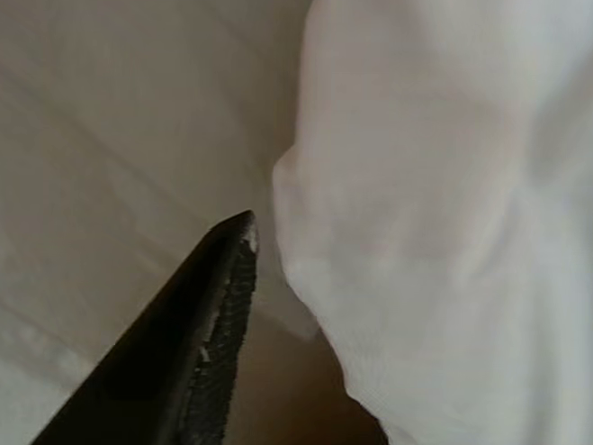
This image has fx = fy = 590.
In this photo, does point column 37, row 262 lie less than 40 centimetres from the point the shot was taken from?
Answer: No.
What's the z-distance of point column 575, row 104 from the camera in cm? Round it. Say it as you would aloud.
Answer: Twenty-one centimetres.
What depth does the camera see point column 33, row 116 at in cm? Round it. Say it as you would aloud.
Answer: Sixty-six centimetres.
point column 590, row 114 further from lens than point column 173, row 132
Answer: No.
